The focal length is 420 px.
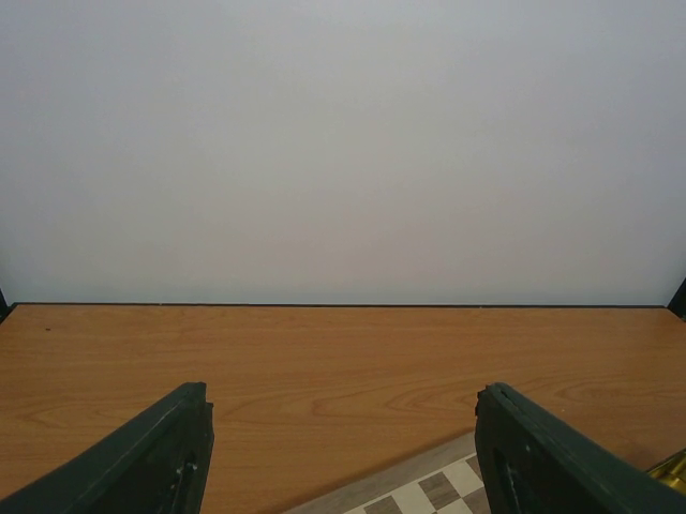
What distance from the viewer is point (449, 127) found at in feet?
1.889

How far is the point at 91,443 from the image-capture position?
429 mm

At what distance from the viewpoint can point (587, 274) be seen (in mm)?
750

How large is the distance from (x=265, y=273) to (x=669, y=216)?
687mm

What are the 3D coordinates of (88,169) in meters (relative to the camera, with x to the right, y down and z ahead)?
(-0.327, -0.115, 0.540)

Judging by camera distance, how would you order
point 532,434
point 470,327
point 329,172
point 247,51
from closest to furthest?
point 532,434, point 247,51, point 329,172, point 470,327

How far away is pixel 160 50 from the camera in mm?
482

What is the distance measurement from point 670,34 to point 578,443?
2.323 feet

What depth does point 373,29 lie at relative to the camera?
49.9cm

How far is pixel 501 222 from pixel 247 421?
47.8 centimetres

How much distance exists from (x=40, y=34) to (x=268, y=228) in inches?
13.55

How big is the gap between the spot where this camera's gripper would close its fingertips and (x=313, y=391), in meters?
0.448

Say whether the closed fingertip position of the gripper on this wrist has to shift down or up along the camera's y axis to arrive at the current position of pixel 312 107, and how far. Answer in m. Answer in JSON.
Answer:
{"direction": "up", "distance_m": 0.229}

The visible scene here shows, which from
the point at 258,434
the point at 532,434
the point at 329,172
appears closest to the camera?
the point at 532,434

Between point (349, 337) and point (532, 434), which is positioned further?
point (349, 337)

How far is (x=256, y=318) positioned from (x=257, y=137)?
26.2cm

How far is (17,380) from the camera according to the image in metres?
0.485

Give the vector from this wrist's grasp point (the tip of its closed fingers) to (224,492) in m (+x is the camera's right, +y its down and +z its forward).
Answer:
(-0.113, 0.192, 0.307)

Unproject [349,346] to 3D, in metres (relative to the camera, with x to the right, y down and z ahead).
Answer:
(0.015, 0.126, 0.599)

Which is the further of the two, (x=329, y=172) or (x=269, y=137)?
(x=329, y=172)

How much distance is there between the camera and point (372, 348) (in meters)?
0.600

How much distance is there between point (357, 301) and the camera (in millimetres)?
711

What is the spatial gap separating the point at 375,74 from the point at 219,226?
0.298 metres

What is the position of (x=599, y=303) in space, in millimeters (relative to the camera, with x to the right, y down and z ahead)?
(496, 86, 792)

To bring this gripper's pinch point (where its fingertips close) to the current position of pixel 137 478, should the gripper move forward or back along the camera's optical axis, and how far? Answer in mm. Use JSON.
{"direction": "back", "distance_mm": 32}

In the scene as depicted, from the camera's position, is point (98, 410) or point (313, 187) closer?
point (98, 410)

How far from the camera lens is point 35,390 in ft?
1.564
